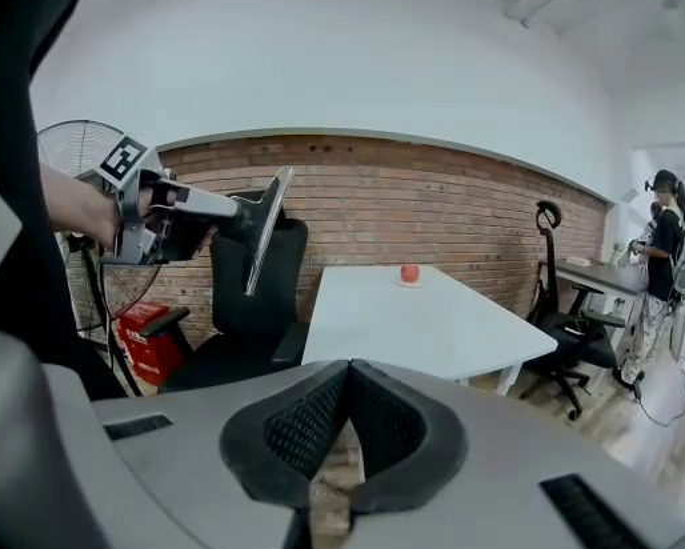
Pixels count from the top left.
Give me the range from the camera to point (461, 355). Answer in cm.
38.0 centimetres
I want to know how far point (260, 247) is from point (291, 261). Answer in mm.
652 millimetres
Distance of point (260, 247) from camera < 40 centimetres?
yep
